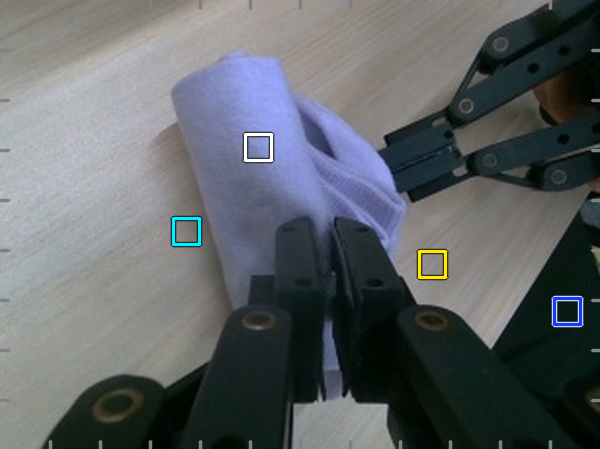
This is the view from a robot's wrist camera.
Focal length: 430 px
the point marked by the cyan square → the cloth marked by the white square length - 6 cm
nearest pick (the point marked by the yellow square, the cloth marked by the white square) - the cloth marked by the white square
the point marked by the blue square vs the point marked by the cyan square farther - the point marked by the blue square
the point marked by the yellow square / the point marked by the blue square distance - 20 cm
